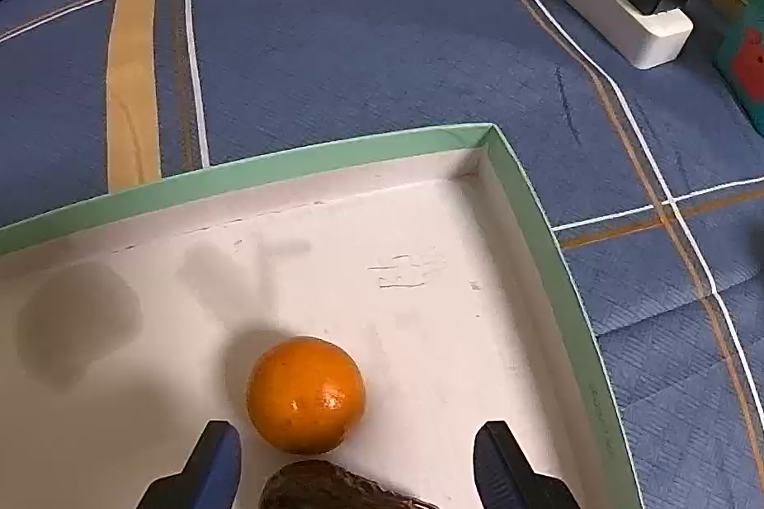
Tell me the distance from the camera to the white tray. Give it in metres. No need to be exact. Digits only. 0.16
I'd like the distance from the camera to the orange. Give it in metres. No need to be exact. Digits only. 0.14
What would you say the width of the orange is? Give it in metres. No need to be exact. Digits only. 0.03
